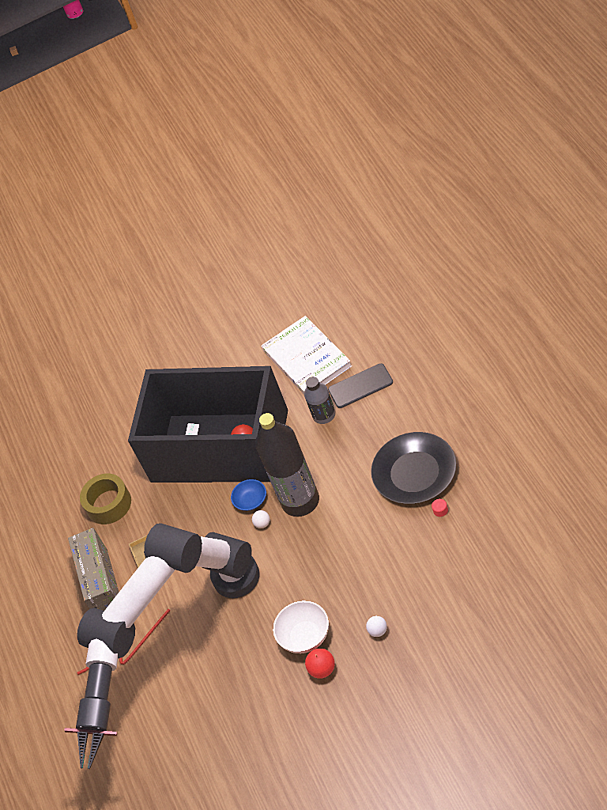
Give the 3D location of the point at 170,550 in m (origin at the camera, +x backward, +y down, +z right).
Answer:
(-2.950, 0.284, -0.260)

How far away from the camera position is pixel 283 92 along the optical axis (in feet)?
13.757

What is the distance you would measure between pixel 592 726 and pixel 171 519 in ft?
3.481

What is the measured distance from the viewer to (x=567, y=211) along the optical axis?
3693 mm

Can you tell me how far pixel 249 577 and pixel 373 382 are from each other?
573 mm

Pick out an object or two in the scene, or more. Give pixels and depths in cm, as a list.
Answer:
- book (306, 354): 358.3 cm
- bottle (318, 401): 340.9 cm

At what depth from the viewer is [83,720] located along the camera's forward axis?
2.896m

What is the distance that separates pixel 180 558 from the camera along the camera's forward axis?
115.76 inches

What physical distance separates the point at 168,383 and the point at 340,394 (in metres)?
0.398

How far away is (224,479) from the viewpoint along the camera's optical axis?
3.433 m

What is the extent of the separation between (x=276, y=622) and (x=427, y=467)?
0.494 m

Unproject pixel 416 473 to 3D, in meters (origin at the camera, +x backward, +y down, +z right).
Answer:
(-3.331, 0.151, 0.250)

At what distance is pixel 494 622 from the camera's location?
307.5 cm

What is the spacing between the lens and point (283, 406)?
3.485 m

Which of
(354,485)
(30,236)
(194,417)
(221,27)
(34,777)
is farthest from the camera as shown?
(221,27)

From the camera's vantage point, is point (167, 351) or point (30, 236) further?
point (30, 236)

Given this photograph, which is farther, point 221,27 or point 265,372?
point 221,27

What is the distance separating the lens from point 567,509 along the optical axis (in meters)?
3.195
